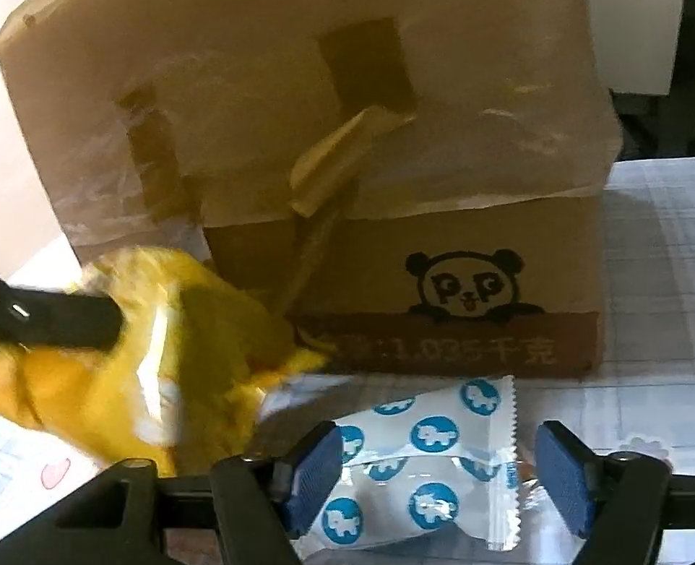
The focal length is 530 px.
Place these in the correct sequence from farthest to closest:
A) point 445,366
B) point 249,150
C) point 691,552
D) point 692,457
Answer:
point 445,366, point 249,150, point 692,457, point 691,552

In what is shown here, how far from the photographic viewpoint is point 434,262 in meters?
0.213

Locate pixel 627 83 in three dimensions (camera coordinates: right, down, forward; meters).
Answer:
(0.641, -0.480, 1.090)

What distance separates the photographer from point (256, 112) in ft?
0.663

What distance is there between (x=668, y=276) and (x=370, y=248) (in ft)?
0.553

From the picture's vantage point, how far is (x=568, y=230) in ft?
0.601

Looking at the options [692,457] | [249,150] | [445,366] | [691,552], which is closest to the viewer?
[691,552]

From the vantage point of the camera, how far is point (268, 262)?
0.242 meters

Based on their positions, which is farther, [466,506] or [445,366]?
[445,366]

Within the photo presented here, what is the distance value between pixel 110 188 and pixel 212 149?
0.078 meters

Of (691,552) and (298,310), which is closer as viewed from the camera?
(691,552)

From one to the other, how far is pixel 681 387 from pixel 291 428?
0.178m

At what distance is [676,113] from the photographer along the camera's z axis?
0.791 metres

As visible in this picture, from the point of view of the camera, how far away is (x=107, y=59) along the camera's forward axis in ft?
0.700

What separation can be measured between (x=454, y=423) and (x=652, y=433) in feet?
0.266

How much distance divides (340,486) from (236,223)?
122 mm

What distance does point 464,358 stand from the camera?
0.774 feet

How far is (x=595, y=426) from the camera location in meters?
0.196

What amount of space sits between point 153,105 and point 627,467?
22.2 centimetres

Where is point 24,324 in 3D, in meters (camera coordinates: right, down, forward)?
(-0.101, 0.012, 0.147)

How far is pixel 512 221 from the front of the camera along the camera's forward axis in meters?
0.190

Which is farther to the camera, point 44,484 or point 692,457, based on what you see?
point 44,484

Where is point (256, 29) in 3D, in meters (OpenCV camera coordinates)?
(-0.036, -0.092, 0.181)
